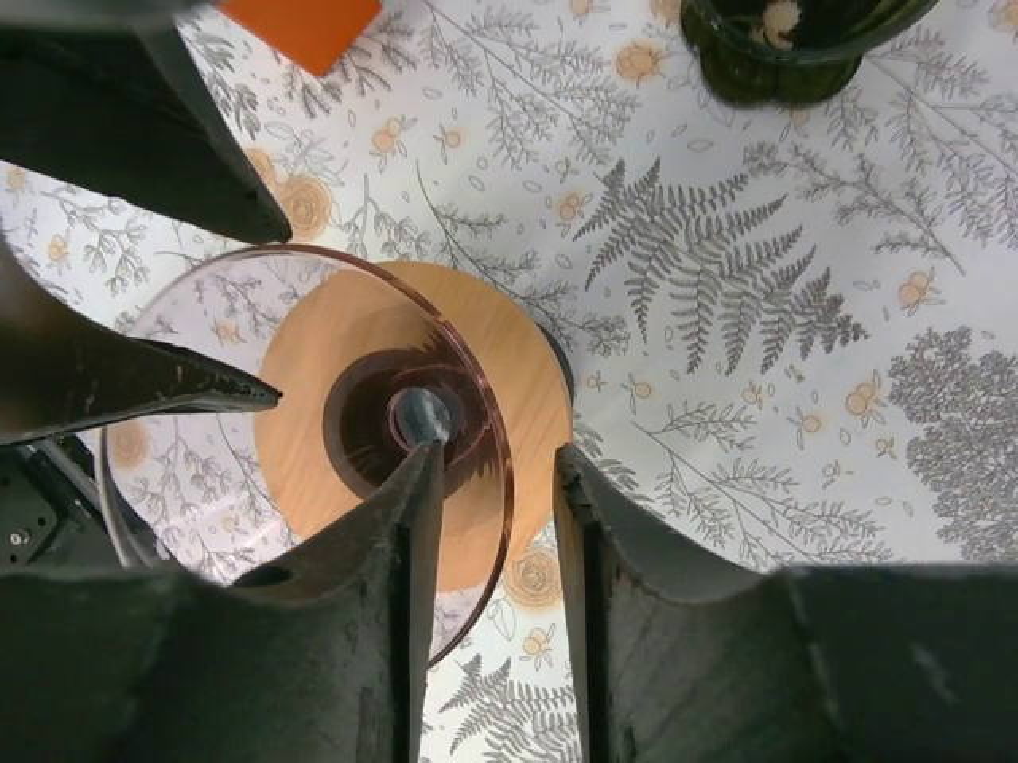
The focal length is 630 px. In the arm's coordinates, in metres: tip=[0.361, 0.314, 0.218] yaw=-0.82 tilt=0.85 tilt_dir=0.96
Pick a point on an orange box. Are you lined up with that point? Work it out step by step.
Orange box: at (312, 32)
Where the gripper would land if lowered straight down: (539, 425)
Offset right in the picture ≈ -0.139 m
Offset up in the picture ≈ 0.195 m
Picture right, in the arm's axes = (cos(yaw), sin(yaw)) = (cos(-0.82), sin(-0.82)) = (0.682, -0.731)
Picture up, in the arm's axes = (-sin(yaw), cos(yaw)) = (0.731, 0.682)
Move = offset right × picture right + offset up × picture up = -0.139 × (0.682, -0.731) + 0.195 × (0.731, 0.682) = (0.048, 0.235) m
Goal = tip + move = (0.361, 0.314) + (0.048, 0.235) = (0.409, 0.549) m
Length of the move = √(0.048² + 0.235²) = 0.240 m
Lined up (within 0.02 m)? 0.240 ≥ 0.02, so no
